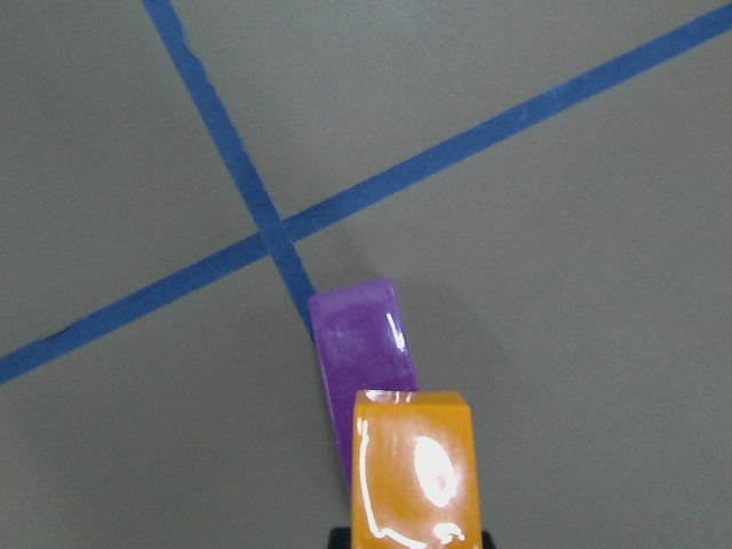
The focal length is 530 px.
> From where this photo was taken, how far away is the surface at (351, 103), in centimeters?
21.0 cm, roughly.
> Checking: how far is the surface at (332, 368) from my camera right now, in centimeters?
About 18.5 cm from the camera.
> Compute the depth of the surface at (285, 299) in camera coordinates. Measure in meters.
About 0.210 m from the camera.
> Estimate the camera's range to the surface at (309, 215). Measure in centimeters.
Looks like 21.0 cm.
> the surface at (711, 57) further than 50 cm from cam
No
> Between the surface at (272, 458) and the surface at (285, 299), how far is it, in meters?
About 0.063 m, straight-line.
